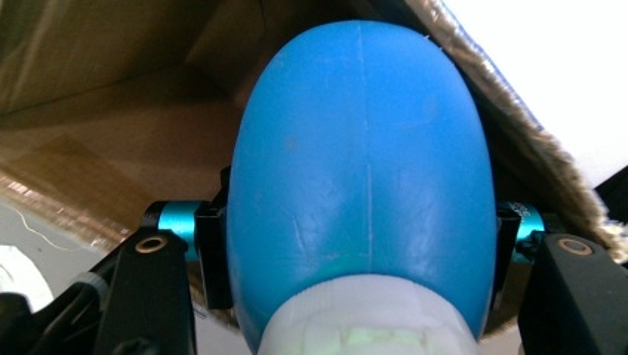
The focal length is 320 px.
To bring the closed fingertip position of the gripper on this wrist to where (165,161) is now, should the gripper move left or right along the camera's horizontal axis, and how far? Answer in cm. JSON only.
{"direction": "left", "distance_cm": 6.2}

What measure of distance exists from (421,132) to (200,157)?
102mm

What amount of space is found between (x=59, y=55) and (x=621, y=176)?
0.366m

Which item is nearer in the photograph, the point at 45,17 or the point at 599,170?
the point at 45,17

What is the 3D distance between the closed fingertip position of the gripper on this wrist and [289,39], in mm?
142

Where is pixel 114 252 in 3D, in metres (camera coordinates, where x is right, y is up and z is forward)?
(-0.046, -0.017, 0.073)

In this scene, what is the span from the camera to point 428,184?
0.219ft

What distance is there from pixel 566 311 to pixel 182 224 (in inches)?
3.28

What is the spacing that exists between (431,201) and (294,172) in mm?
29

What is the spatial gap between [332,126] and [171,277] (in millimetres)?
45

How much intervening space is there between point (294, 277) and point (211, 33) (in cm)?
19.6

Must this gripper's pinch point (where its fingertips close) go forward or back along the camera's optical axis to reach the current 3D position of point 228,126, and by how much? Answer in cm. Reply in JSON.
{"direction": "forward", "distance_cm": 7.9}

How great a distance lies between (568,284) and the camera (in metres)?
0.060

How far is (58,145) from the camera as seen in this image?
97mm

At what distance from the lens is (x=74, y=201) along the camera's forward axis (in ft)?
0.286

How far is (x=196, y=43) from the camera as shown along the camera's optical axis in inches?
8.24

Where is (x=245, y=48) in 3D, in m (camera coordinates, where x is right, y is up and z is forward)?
(-0.046, 0.087, 0.214)

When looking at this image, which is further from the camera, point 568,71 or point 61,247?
point 61,247

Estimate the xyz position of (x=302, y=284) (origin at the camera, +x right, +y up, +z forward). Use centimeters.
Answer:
(-0.2, -2.1, 6.3)

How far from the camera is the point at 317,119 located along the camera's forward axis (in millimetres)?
70

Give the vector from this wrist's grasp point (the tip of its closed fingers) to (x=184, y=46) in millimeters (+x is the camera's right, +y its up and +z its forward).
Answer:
(-89, 87, 81)

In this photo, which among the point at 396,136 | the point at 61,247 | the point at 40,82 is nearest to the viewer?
the point at 396,136

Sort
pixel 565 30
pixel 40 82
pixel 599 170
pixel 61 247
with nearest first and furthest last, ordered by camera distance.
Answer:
1. pixel 40 82
2. pixel 565 30
3. pixel 599 170
4. pixel 61 247

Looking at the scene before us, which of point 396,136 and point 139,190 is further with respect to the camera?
point 139,190

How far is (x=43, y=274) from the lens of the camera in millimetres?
313

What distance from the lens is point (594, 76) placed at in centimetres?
21.9

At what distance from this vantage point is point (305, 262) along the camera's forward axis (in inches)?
2.51
